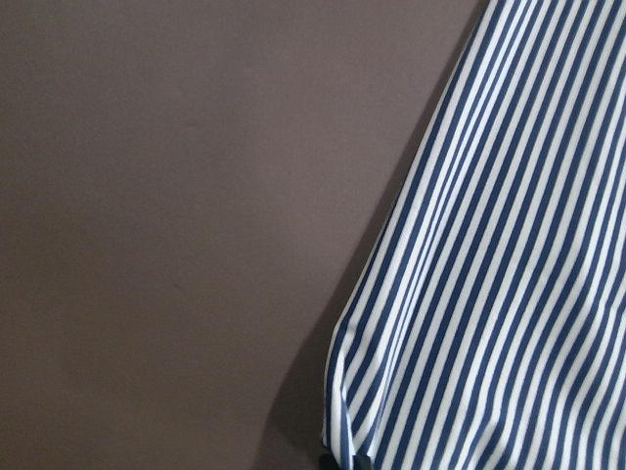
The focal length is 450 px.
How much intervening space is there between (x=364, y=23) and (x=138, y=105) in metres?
0.101

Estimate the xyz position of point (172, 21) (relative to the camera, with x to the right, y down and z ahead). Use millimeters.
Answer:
(-60, -92, 192)

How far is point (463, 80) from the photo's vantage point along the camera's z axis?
19.3 centimetres

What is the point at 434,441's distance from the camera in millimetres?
177

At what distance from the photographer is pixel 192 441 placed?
0.574 ft

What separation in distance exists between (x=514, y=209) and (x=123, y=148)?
16.4 cm

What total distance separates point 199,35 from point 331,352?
14.1cm

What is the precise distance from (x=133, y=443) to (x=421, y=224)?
0.141 metres

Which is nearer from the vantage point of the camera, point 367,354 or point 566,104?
point 367,354

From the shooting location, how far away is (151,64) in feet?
0.622

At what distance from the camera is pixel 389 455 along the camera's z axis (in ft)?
0.579

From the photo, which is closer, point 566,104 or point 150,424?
point 150,424

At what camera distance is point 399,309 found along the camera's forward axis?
0.587 ft

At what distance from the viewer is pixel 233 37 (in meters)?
0.192

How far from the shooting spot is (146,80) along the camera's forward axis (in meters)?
0.189

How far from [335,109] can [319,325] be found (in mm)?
89

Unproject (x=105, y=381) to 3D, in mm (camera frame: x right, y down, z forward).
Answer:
(-81, 56, 176)

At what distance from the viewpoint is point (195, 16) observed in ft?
0.633

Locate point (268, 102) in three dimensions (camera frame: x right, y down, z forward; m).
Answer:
(-0.019, -0.056, 0.190)

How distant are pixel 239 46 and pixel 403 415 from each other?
16.5 cm
